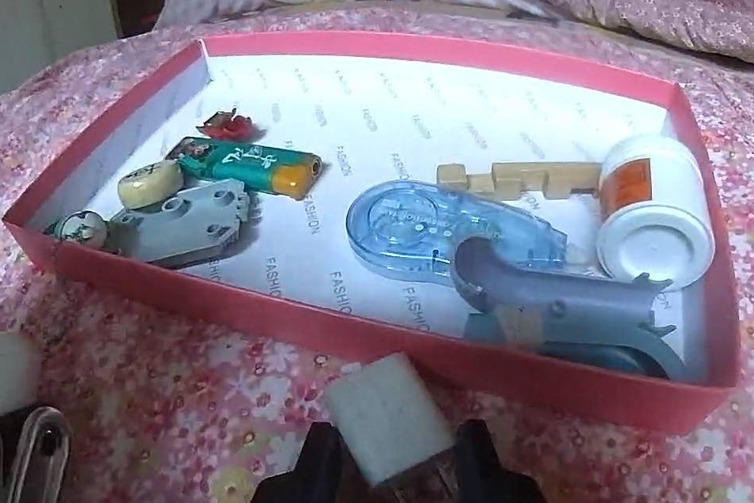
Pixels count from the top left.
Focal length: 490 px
Suppose the white bottle located at column 654, row 219 gets flicked horizontally so it leaves the picture as soon as possible. Does it go right or left?
Answer:
Right
In standard pixel coordinates, does the white bottle located at column 654, row 219 have a larger x-coordinate than the blue tape dispenser located at column 440, row 231?
Answer:
Yes
